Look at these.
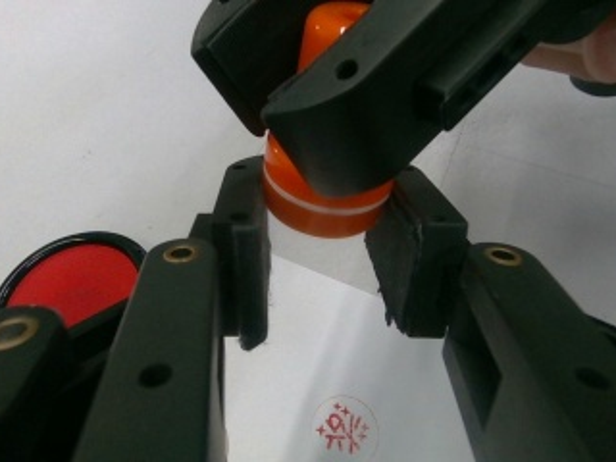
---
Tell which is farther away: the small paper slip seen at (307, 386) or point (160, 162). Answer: point (160, 162)
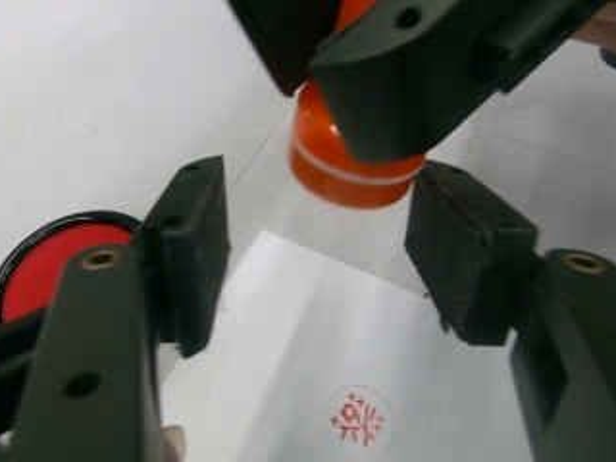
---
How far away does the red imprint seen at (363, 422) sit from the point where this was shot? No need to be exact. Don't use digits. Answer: one hundred forty millimetres
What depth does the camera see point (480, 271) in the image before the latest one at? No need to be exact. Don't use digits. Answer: seventy-two millimetres
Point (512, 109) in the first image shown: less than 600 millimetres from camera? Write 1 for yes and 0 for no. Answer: 1
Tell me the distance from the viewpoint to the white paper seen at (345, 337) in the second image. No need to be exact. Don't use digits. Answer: one hundred fifty-five millimetres
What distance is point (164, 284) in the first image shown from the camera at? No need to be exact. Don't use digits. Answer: sixty-five millimetres
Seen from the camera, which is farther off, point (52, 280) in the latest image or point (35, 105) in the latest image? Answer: point (35, 105) in the latest image
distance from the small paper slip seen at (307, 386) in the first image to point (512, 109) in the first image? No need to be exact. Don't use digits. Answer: one hundred eighty-five millimetres
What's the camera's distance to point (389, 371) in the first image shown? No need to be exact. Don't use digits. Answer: one hundred fifty-seven millimetres
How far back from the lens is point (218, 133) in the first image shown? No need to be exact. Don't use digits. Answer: two hundred twenty-six millimetres
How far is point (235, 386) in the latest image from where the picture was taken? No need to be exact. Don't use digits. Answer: one hundred forty-six millimetres
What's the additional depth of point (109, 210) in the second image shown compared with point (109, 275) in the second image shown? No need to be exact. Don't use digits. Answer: one hundred sixteen millimetres
